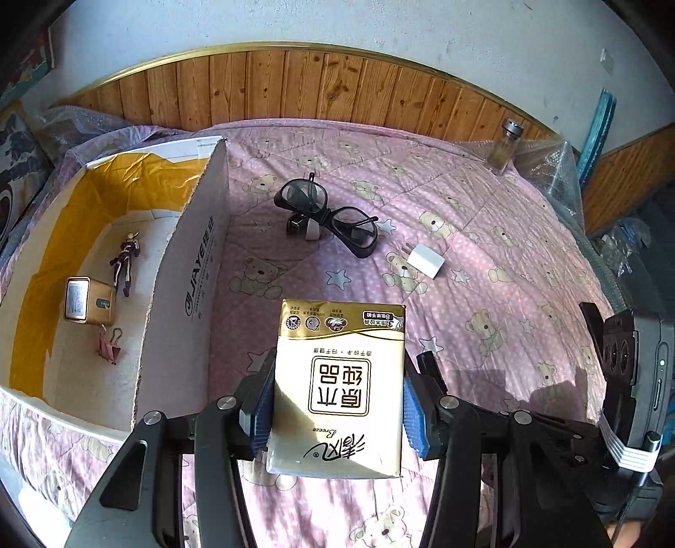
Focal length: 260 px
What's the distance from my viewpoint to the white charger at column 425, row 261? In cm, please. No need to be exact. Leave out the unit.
31
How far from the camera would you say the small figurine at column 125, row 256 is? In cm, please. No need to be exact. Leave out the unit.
25
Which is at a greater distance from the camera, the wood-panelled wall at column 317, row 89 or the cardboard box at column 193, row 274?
wood-panelled wall
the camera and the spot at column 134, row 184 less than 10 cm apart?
nope
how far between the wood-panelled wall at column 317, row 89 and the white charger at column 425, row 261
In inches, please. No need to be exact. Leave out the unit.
20
